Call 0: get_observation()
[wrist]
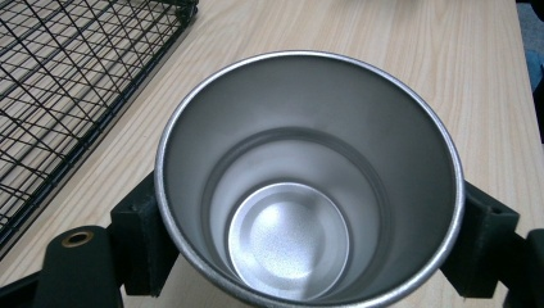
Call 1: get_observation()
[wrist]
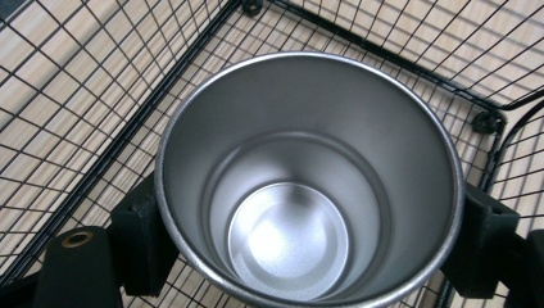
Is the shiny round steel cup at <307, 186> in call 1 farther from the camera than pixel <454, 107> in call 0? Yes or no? no
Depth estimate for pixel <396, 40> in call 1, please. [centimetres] roughly 20.7 cm
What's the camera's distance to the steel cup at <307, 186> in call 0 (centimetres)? roughly 12.6 cm
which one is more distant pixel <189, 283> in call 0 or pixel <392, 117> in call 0 pixel <189, 283> in call 0
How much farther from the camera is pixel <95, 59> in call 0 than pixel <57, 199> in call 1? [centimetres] 5.9 cm
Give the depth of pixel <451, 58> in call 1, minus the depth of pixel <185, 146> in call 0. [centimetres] 12.8 cm
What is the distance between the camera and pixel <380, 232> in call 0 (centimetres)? roughly 9.1 cm
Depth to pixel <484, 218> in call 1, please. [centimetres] roughly 6.2 cm
